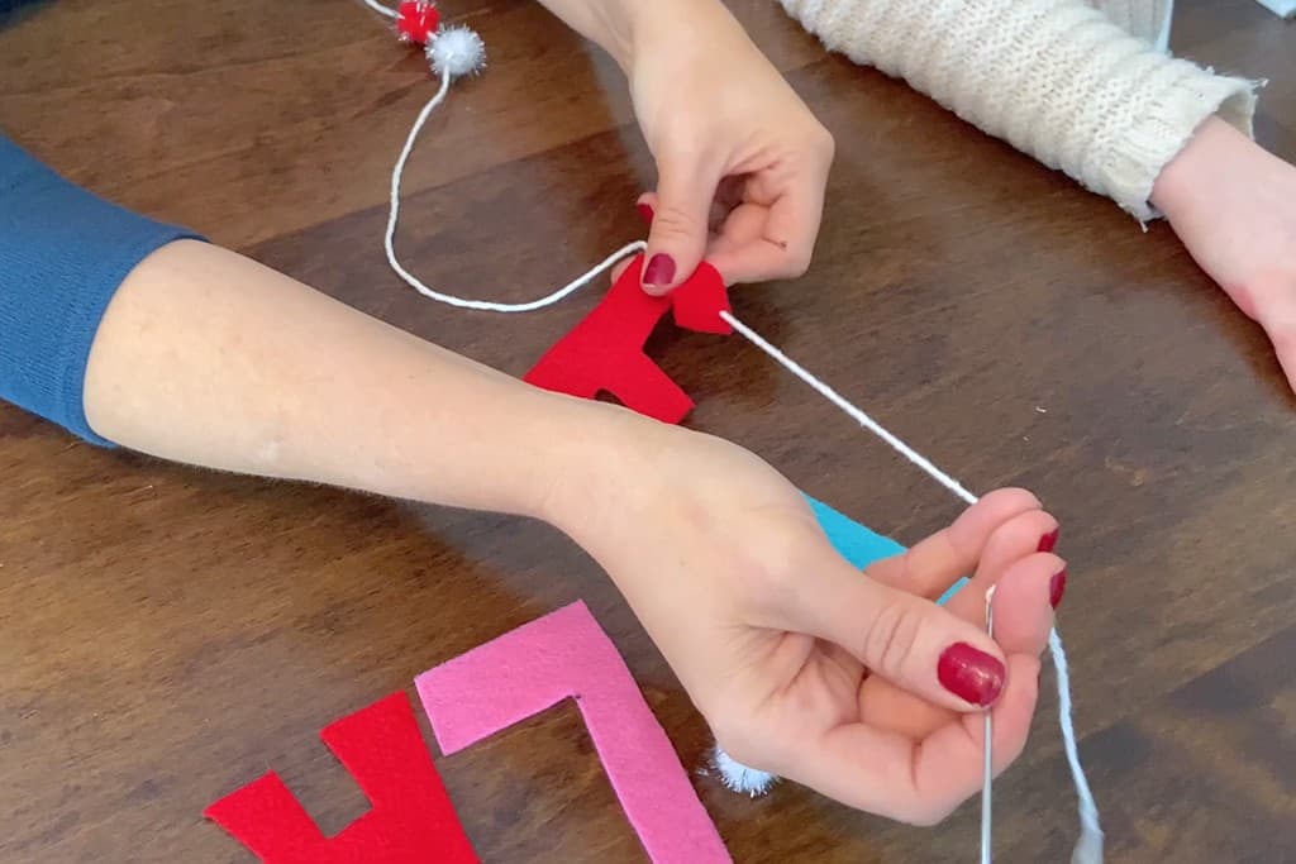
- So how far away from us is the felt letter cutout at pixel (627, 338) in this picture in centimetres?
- 66.1cm.
